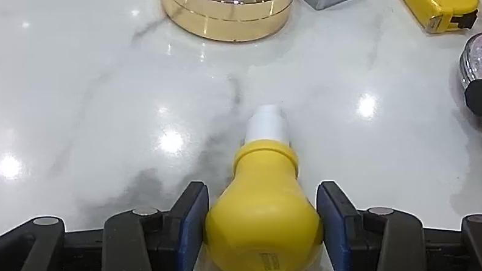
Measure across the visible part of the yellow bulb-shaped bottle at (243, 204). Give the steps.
True size ≈ 3.0 cm
Edge pixels: (206, 219), (300, 184)
Size in the image = √((300 − 206)² + (219 − 184)²) = 100 px
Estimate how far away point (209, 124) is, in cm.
19.6
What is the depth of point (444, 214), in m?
0.182
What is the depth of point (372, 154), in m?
0.199
